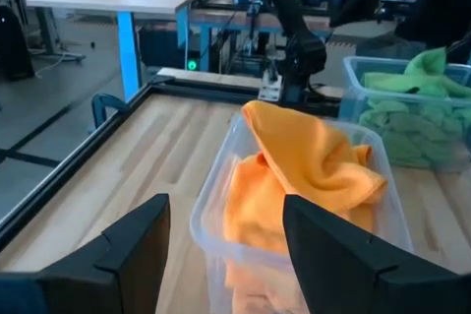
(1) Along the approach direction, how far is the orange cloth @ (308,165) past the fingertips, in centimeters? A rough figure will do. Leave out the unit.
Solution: 20
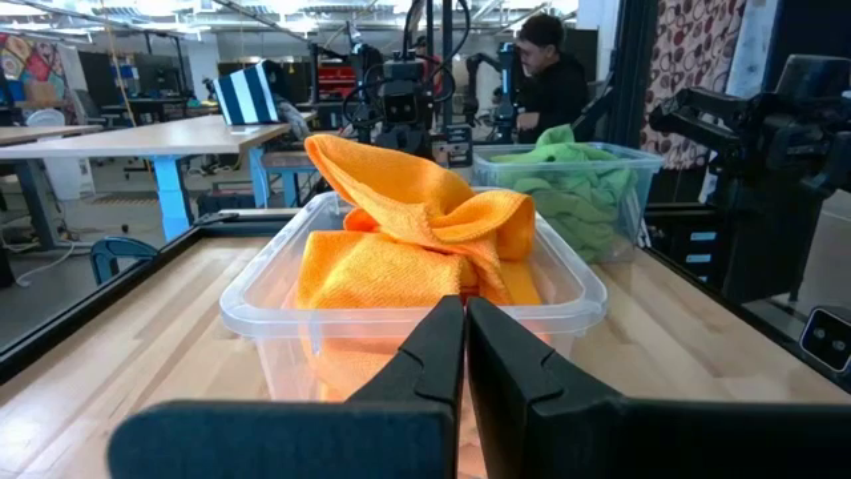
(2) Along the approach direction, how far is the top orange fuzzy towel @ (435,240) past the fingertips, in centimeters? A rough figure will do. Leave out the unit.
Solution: 12
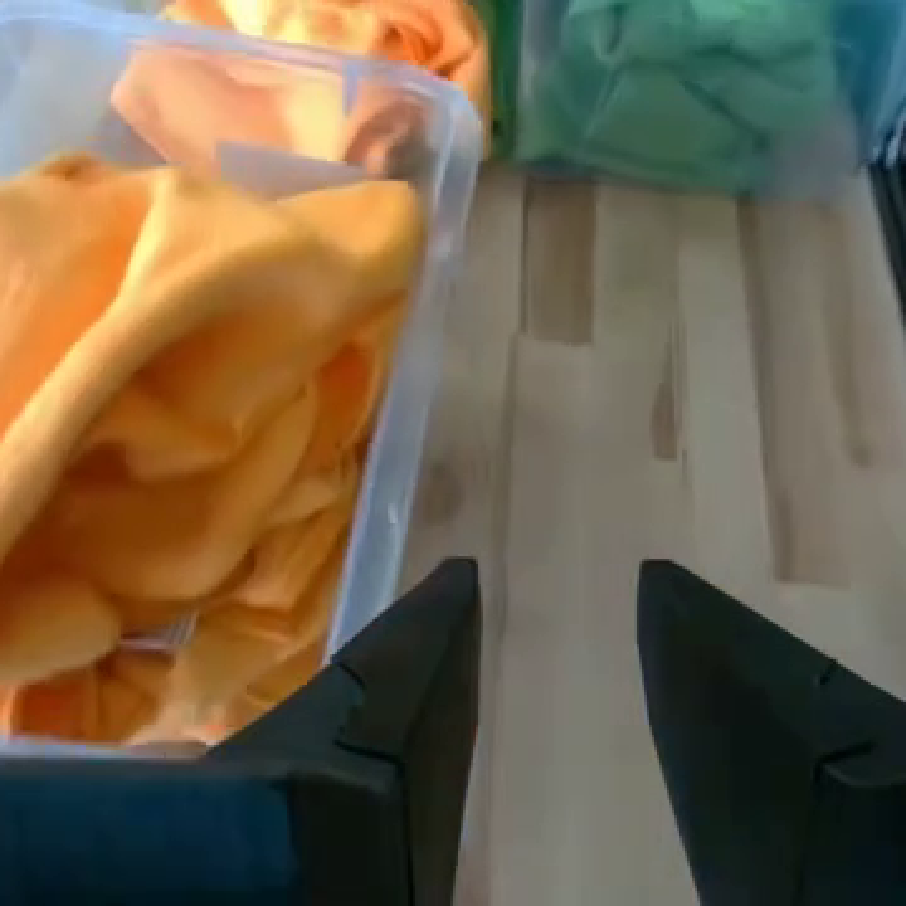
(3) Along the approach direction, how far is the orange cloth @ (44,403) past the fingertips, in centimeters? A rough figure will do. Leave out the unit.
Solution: 7
